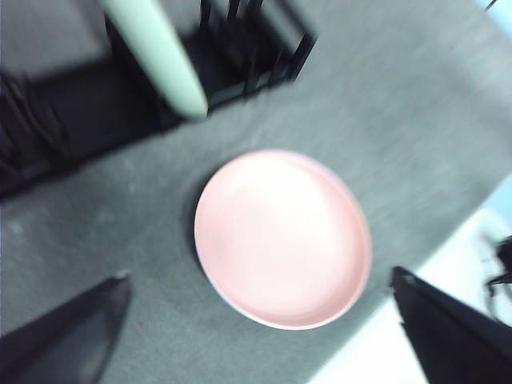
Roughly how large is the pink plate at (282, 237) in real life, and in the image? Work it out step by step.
Actual span ≈ 20.3 cm
Opposite edges: (229, 162), (336, 317)
Apparent span = √((336 - 229)² + (317 - 162)²) = 188 px
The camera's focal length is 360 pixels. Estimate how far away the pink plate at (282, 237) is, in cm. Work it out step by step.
Distance = focal length · actual span / apparent span = 360 · 20.3 / 188 = 38.9 cm
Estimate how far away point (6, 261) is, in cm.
34.0
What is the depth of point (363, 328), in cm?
41.6
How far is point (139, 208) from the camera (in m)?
0.395
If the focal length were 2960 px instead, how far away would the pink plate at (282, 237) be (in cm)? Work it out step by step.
Distance = focal length · actual span / apparent span = 2960 · 20.3 / 188 = 319.6 cm
